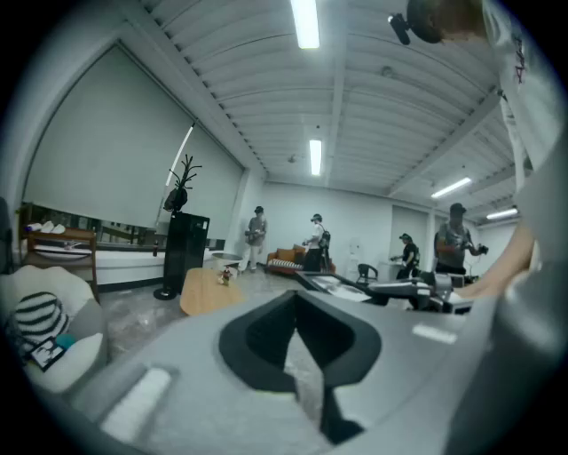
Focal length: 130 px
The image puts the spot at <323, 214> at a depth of 3.87 m.
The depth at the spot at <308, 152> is 2.80 m.
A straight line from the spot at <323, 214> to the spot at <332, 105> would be 2.79 m long.
